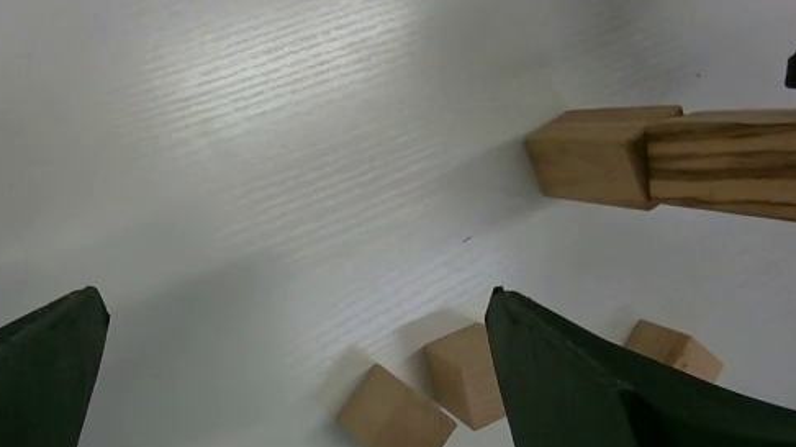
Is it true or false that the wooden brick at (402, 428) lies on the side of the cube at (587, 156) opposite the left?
False.
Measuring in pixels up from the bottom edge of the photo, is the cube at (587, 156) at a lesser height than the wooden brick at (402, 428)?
No.
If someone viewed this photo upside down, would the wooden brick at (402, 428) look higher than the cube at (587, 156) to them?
Yes.
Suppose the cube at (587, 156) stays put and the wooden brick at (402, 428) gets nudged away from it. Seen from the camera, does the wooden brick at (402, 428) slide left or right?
Left.
